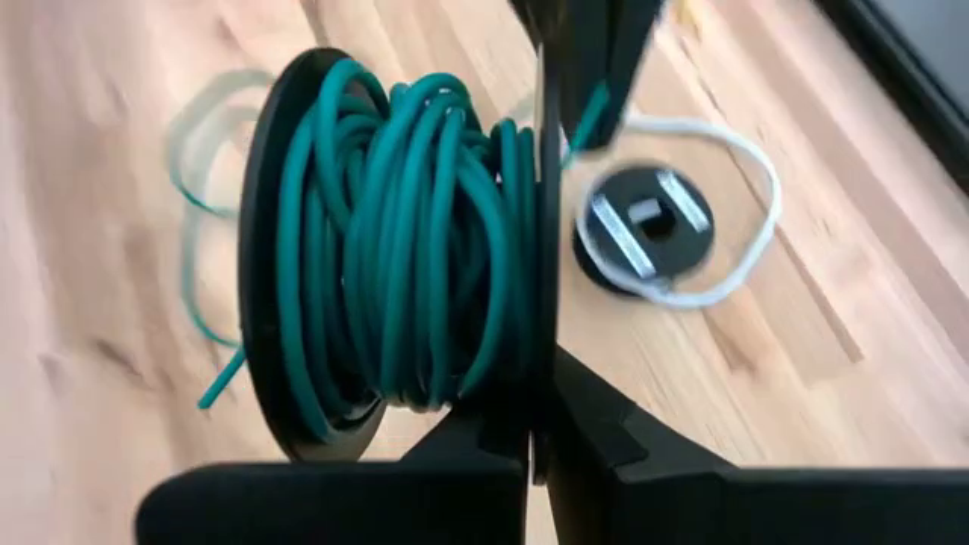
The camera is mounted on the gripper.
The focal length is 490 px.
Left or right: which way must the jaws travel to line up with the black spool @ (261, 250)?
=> left
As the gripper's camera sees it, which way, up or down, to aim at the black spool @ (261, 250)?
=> up
